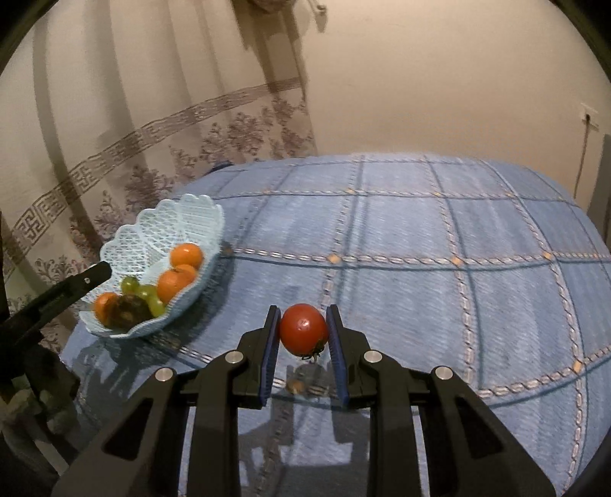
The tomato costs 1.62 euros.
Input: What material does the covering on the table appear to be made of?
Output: The covering appears to be made of fabric.
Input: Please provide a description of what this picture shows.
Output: A black two-fingered gripper is positioned around a red tomato above a table with a blue denim-patterned covering, with a pale openwork bowl of fruit to the left and a patterned curtain behind it.
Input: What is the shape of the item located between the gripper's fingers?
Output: The item is round.
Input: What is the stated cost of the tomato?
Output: The stated cost of the tomato is 1.62 euros.
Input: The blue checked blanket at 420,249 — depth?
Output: Its depth is about 22.0 centimetres.
